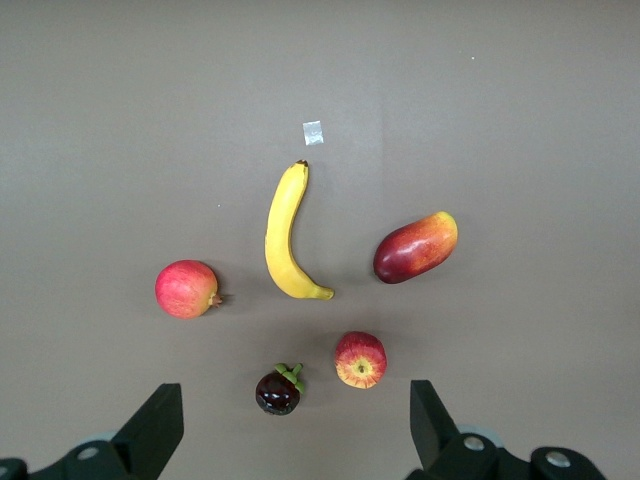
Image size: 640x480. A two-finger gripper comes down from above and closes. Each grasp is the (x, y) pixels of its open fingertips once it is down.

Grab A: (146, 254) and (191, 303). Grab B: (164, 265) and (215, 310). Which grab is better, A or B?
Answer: B

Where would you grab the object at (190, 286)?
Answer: [[169, 260], [207, 316]]

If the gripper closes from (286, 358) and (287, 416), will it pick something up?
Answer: Yes

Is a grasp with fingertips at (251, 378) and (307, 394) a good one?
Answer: Yes

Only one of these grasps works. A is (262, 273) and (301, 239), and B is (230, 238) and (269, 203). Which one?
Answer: A

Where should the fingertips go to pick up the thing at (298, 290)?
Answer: [[258, 242], [299, 234]]

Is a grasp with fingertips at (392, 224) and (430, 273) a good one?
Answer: Yes

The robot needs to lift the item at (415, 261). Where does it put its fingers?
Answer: [[400, 219], [427, 275]]

